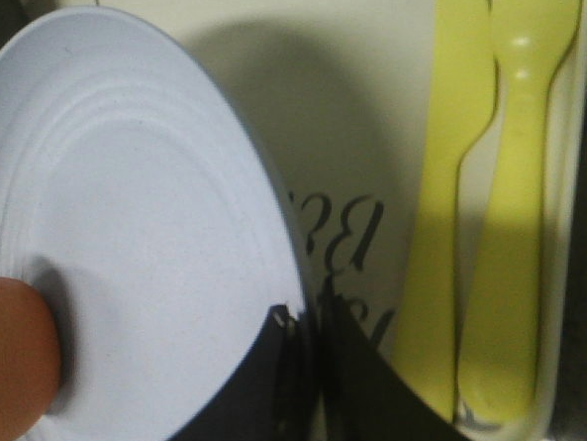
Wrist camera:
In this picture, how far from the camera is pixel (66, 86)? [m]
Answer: Around 0.18 meters
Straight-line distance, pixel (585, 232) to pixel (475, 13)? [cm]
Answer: Around 8 centimeters
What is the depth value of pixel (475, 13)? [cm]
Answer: Around 16 centimeters
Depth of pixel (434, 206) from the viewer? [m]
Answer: Around 0.17 meters
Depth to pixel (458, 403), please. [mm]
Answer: Around 157 millimeters
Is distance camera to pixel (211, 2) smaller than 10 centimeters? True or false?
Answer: False
